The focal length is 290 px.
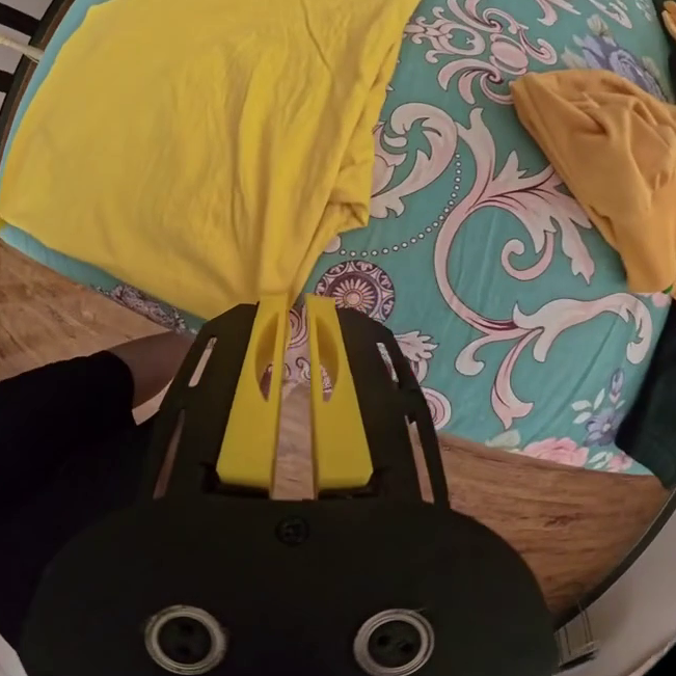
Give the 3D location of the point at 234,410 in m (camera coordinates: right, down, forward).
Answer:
(-0.027, 0.019, 0.072)

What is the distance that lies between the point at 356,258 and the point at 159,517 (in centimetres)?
19.0

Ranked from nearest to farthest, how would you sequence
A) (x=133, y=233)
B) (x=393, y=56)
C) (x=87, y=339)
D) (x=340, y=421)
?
(x=340, y=421), (x=393, y=56), (x=133, y=233), (x=87, y=339)

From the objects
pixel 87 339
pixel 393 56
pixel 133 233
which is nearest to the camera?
pixel 393 56

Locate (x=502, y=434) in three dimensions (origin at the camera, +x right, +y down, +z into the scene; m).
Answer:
(0.138, 0.081, 0.221)

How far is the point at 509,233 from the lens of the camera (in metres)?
0.189

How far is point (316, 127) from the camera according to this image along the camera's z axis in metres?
0.177

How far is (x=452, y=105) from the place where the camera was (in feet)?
0.580

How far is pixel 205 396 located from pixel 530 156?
266mm

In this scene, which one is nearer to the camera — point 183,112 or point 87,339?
point 183,112

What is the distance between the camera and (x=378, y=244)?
20.0cm

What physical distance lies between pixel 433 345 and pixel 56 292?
6.086 ft

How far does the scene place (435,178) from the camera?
189mm

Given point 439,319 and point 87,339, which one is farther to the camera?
point 87,339

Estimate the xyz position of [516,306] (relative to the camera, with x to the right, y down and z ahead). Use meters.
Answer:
(0.133, -0.019, 0.196)

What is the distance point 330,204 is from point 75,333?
165.7 cm

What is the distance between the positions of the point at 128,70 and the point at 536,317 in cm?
47.5

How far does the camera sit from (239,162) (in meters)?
0.189

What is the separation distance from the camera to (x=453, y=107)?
177 millimetres

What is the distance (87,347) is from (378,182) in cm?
159.1

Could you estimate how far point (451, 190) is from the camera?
18.9 centimetres

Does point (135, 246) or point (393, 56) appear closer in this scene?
point (393, 56)

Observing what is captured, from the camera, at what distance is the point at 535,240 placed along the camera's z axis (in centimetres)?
18.7
